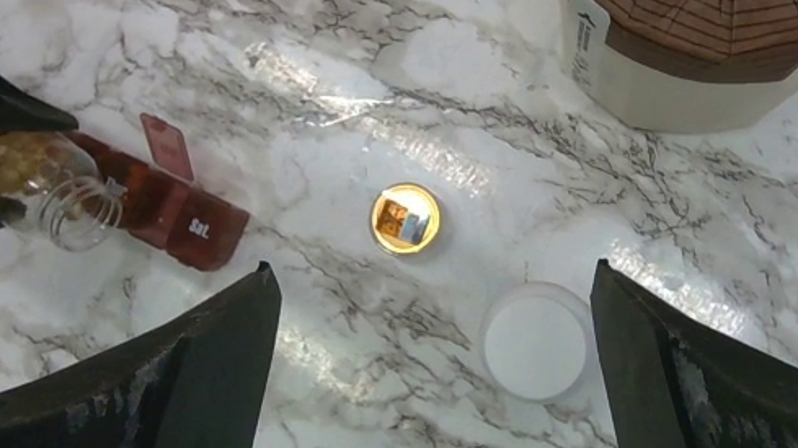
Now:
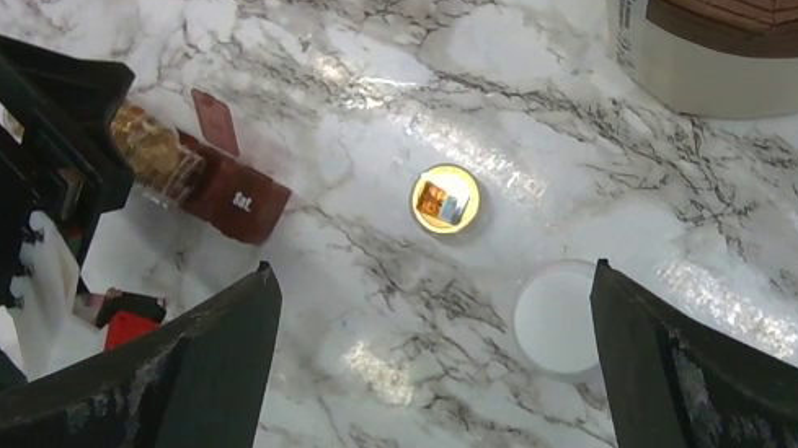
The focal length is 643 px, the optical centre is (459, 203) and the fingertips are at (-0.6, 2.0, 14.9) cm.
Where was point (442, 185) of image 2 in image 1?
[402, 203]
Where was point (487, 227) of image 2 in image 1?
[448, 244]
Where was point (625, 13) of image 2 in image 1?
[584, 37]
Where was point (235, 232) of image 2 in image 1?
[192, 259]
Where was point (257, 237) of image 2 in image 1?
[215, 263]
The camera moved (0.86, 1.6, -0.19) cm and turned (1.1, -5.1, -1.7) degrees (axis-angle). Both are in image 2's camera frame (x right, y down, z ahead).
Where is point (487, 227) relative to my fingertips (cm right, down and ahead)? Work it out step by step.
Match in image 1: (448, 244)
Lens distortion: small
With the camera's turn undone = (448, 244) rotated by (-1.1, 5.1, 1.7) degrees = (504, 257)
Disparity in y = 257 − 227 = 30 px
Pixels from centre = 257 − 203 = 54 px
Depth = (focal length × move down − pixels from centre × move ahead) ÷ disparity = (643 × 1.6 − 54 × (-0.19)) ÷ 30 = (1028.8 − (-10.26)) ÷ 30 = 1039.06 ÷ 30 = 34.6 cm
Right of the camera = (x − centre x) × depth ÷ focal length = (487 − 459) × 34.6 ÷ 643 = 1.5 cm
Down from the camera = (y − centre y) × depth ÷ focal length = (227 − 203) × 34.6 ÷ 643 = 1.3 cm
From the fingertips = (right, down, depth) − fingertips = (1.5, 1.3, 34.6) − (-0.6, 2.0, 14.9) = (2.1, -0.7, 19.7) cm
Is that point where the fingertips would close? no
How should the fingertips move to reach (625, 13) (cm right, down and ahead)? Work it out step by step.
Match in image 1: (584, 37)
Lens distortion: small
With the camera's turn undone = (584, 37) rotated by (-1.1, 5.1, 1.7) degrees = (649, 51)
Disparity in y = 51 − 13 = 38 px
Pixels from centre = 51 − 203 = -152 px
Depth = (focal length × move down − pixels from centre × move ahead) ÷ disparity = (643 × 1.6 − (-152) × (-0.19)) ÷ 38 = (1028.8 − 28.88) ÷ 38 = 999.92 ÷ 38 = 26.3 cm
Right of the camera = (x − centre x) × depth ÷ focal length = (625 − 459) × 26.3 ÷ 643 = 6.8 cm
Down from the camera = (y − centre y) × depth ÷ focal length = (13 − 203) × 26.3 ÷ 643 = -7.8 cm
From the fingertips = (right, down, depth) − fingertips = (6.8, -7.8, 26.3) − (-0.6, 2.0, 14.9) = (7.4, -9.8, 11.4) cm
Is that point where the fingertips would close? no
